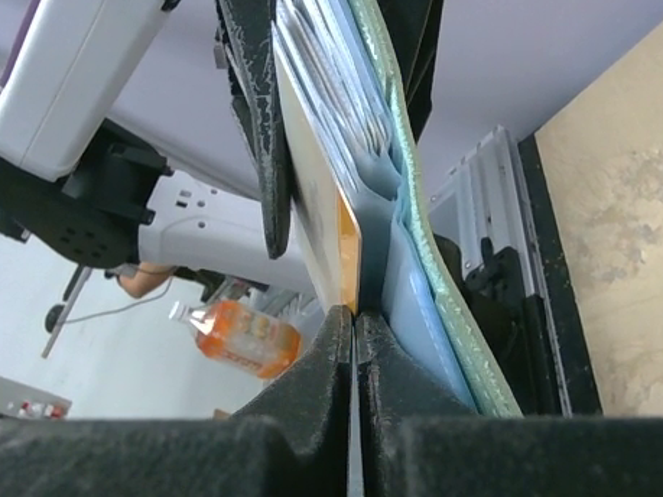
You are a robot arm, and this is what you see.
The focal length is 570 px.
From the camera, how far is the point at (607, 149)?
approx. 528 mm

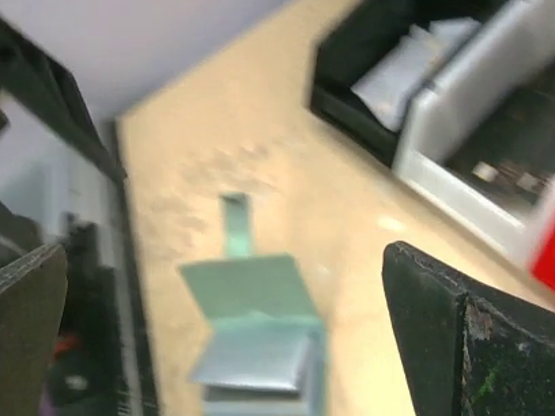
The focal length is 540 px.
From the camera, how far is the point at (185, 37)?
approx. 678 mm

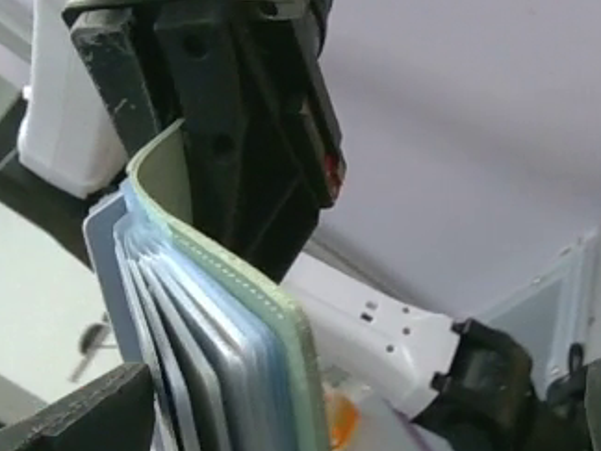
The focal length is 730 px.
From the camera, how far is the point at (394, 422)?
approx. 888 mm

